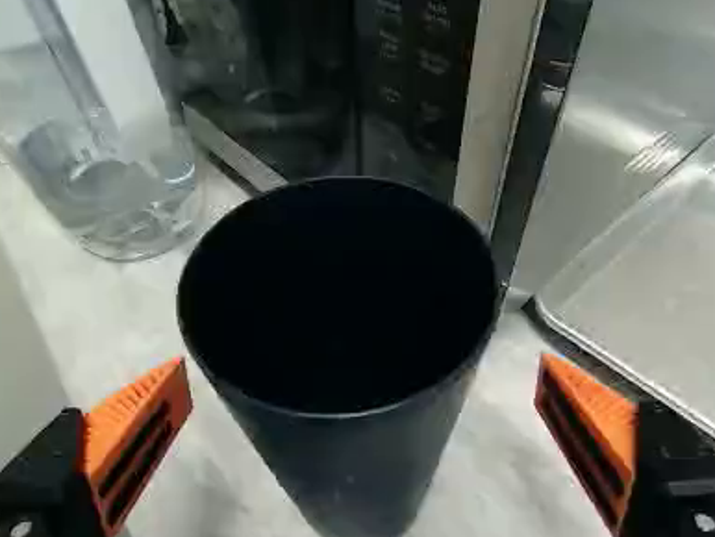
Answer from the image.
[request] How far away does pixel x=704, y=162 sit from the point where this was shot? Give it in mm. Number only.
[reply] 385
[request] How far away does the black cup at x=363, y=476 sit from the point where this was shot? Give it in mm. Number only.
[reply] 124
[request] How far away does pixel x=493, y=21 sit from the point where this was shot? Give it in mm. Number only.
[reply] 140
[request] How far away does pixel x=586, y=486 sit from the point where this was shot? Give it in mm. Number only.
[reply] 139
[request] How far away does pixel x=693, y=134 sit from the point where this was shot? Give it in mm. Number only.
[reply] 348
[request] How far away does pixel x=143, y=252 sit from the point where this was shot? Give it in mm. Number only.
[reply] 344
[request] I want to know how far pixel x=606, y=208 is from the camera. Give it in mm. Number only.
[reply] 289
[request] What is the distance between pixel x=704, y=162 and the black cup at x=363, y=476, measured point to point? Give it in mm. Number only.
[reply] 434
